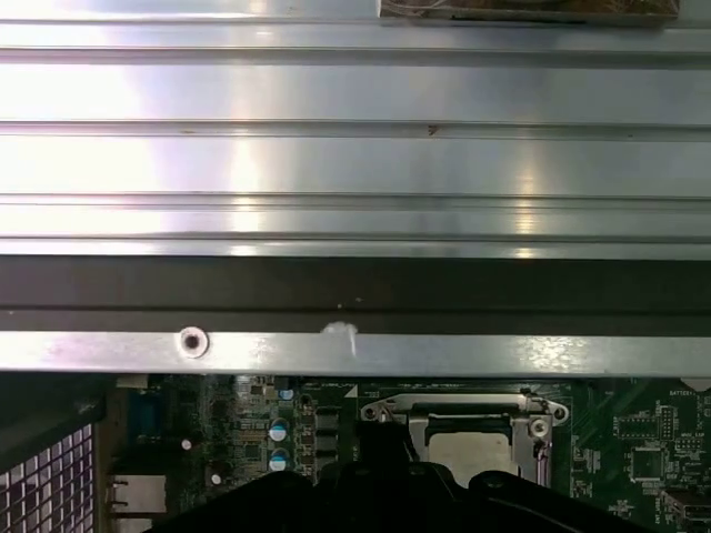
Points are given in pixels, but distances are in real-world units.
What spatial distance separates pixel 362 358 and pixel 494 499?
0.062 metres

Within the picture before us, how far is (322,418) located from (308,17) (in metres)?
0.217

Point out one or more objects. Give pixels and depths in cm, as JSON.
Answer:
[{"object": "cpu", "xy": [473, 450], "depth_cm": 21.3}]

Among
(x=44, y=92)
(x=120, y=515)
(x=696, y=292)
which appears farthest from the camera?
(x=44, y=92)

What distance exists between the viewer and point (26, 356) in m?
0.070

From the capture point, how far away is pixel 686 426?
22.1 cm

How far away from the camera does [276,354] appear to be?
2.74 inches

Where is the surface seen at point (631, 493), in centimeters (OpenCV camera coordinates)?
(14.1, 11.3, 22.2)

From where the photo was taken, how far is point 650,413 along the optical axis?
221 millimetres

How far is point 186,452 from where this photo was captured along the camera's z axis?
0.216 m

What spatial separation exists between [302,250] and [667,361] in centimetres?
19.7

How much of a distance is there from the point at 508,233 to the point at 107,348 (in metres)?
0.223

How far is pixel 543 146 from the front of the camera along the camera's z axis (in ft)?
0.806

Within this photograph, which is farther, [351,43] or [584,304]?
[351,43]

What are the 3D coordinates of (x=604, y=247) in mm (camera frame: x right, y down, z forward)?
(141, -14, 247)

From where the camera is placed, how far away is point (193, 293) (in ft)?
0.226

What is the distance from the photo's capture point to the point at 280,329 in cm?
6.9

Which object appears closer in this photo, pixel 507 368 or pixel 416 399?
pixel 507 368
